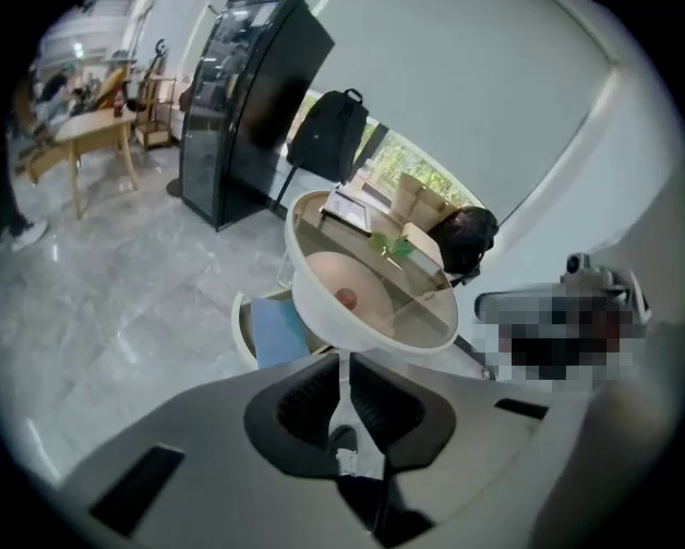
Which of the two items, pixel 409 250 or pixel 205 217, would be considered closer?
pixel 409 250

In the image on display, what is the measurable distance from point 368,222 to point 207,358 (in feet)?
2.293

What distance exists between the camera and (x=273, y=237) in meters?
0.945

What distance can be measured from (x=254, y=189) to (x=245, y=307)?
74.6cm

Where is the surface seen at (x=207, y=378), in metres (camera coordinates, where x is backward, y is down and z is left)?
(-0.387, 0.331, 0.429)

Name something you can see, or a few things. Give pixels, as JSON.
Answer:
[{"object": "black cabinet", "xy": [241, 107]}]

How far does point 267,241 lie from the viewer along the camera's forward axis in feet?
2.958

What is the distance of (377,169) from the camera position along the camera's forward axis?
1039mm

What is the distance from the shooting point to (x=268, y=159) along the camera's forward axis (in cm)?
77.8

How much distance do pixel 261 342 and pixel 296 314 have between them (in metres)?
0.153

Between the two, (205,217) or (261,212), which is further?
(261,212)

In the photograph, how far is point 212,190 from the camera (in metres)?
0.627

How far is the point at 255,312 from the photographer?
45.4 cm

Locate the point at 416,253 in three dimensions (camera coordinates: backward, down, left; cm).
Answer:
(-50.5, -6.7, -23.8)

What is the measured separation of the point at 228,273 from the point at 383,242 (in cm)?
66.8

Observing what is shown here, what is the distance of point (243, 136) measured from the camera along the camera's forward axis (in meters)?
0.522

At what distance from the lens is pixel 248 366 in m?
0.477

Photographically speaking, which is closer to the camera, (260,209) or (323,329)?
(323,329)
